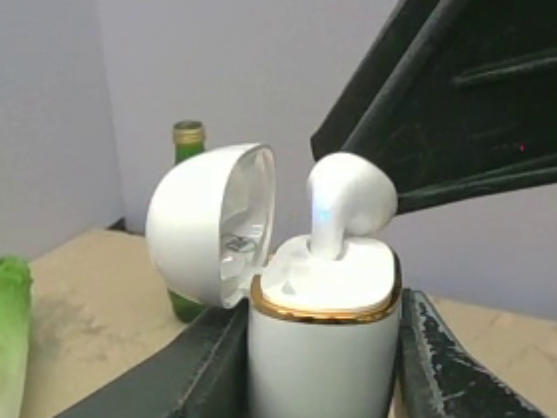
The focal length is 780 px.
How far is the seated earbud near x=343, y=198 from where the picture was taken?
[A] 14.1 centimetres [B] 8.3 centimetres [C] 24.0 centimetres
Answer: [A]
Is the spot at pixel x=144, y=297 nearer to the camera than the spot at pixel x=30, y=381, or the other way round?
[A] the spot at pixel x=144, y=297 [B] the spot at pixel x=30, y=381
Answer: [B]
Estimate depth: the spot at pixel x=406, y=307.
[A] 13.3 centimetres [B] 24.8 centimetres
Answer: [A]
